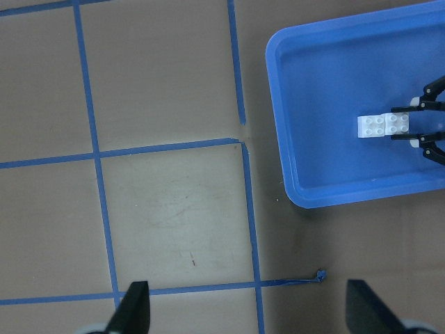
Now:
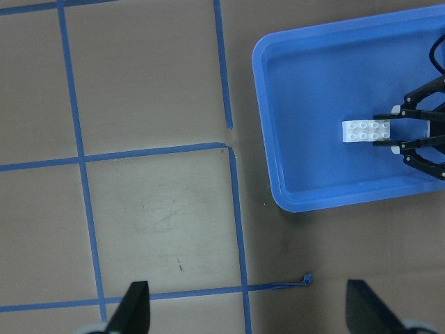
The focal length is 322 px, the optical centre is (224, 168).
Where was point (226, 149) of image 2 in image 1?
[239, 144]
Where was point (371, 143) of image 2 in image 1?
[389, 137]
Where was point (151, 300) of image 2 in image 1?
[165, 295]
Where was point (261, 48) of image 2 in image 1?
[275, 43]
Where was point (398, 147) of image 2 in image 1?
[417, 141]
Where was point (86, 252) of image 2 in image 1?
[101, 246]
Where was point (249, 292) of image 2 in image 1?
[262, 288]
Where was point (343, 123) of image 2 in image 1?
[359, 118]
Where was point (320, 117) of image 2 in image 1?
[334, 113]
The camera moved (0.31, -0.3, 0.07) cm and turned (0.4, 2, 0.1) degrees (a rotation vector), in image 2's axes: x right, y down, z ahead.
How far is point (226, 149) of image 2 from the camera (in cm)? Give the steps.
Same point in image 1: (239, 144)
Lens distortion: small
Without the rotation = (239, 144) rotated by (-0.4, -2, -0.1) degrees = (228, 146)
Disparity in y = 146 - 149 = -3 px, too small to triangulate
Depth by eye ≈ 51.1 cm
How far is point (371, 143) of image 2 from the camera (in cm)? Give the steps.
Same point in image 1: (389, 137)
Lens distortion: small
Without the rotation = (389, 137) rotated by (-0.4, -2, -0.1) degrees = (375, 140)
Disparity in x = 375 - 371 = 4 px, too small to triangulate
Depth by eye ≈ 50.5 cm
